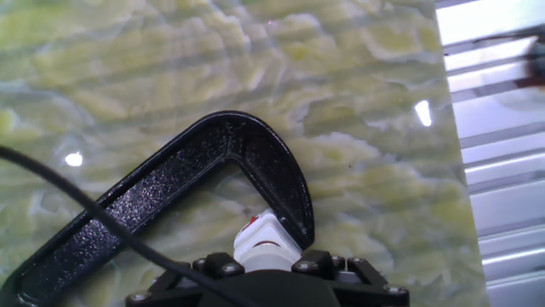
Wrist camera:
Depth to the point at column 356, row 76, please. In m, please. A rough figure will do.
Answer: Approximately 0.32 meters
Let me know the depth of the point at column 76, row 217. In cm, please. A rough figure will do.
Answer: Approximately 34 centimeters
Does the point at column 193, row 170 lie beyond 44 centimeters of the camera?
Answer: No
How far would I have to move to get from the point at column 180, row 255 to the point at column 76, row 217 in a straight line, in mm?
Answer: Approximately 98 millimeters
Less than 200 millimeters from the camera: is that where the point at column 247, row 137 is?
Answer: No
